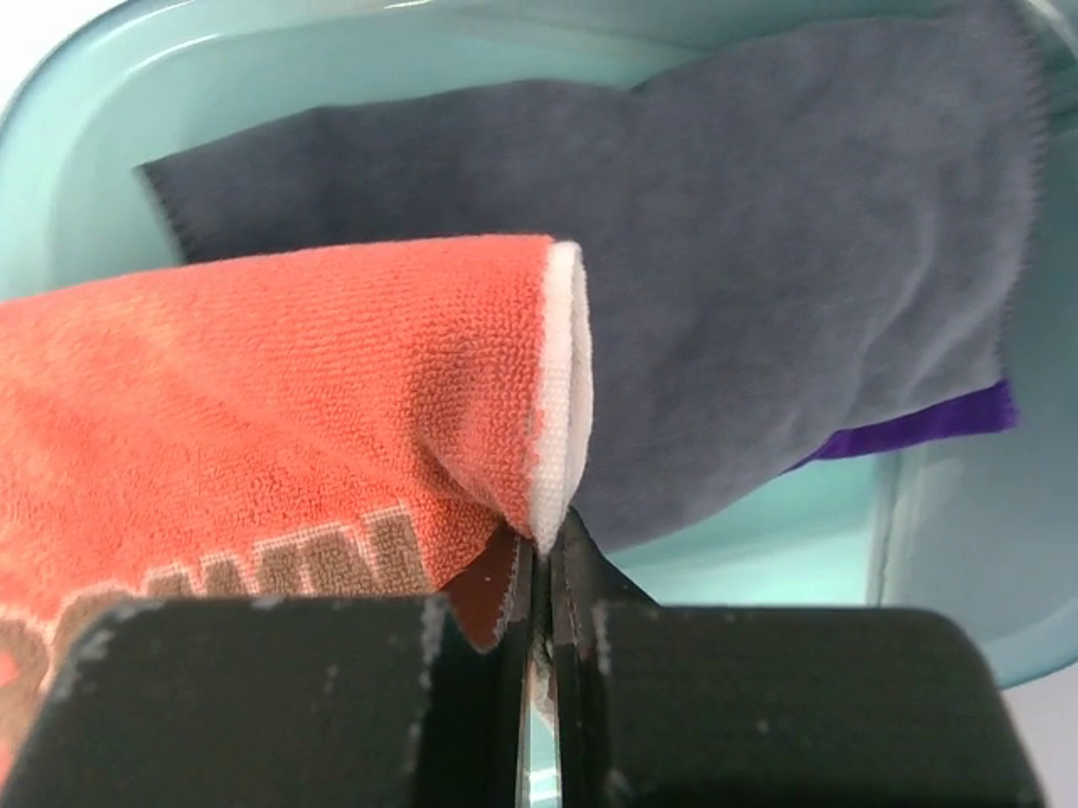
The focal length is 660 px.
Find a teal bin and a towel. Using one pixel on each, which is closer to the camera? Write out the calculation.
Teal bin: at (85, 113), depth ≈ 20.7 cm
Towel: at (799, 214), depth ≈ 23.2 cm
Compare the depths: 20.7 < 23.2
Closer to the camera: teal bin
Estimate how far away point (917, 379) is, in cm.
24.5
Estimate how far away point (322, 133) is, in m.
0.208
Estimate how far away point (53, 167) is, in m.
0.208
